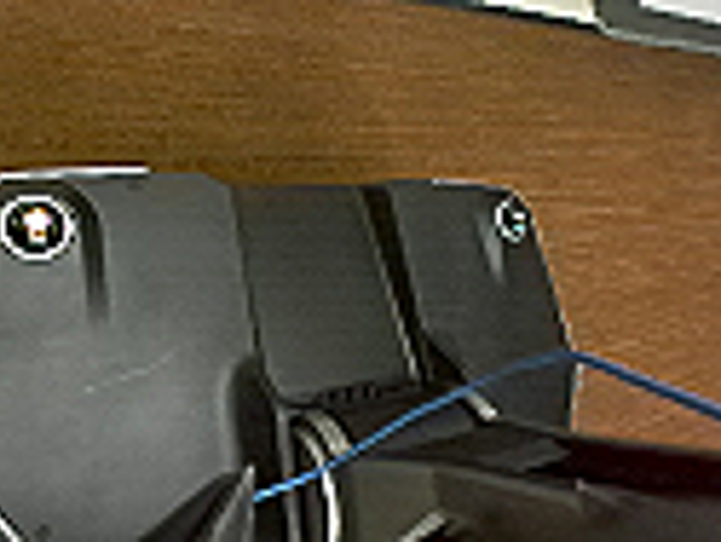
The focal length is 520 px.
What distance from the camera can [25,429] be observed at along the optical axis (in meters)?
0.38

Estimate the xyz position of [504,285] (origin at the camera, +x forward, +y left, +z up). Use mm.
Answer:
(666, -179, -18)

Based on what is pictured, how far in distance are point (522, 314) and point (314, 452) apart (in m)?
0.36

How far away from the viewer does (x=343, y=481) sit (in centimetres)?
38.8

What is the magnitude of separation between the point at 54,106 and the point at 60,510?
479 mm

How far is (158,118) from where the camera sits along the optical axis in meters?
0.70

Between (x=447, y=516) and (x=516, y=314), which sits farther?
(x=516, y=314)

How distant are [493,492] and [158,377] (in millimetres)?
288

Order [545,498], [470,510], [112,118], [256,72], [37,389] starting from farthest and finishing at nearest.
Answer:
[256,72] → [112,118] → [37,389] → [470,510] → [545,498]

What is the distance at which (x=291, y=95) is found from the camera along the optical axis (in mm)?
802

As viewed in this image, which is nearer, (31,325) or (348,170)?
(31,325)

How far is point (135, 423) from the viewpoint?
1.371 feet

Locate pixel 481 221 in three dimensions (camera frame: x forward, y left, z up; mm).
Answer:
(673, -152, 62)

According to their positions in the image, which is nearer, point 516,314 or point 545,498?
point 545,498

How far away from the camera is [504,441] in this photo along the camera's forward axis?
374mm

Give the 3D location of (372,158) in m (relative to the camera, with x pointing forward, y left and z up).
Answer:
(0.751, -0.015, 0.161)

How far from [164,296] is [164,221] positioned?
71 millimetres

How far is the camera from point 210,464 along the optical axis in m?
0.43

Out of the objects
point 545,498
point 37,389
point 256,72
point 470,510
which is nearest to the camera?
point 545,498

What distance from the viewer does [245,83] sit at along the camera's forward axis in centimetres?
79.7

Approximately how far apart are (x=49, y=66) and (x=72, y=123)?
0.16 m

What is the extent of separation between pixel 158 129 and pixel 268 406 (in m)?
0.42

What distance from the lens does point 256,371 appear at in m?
0.47
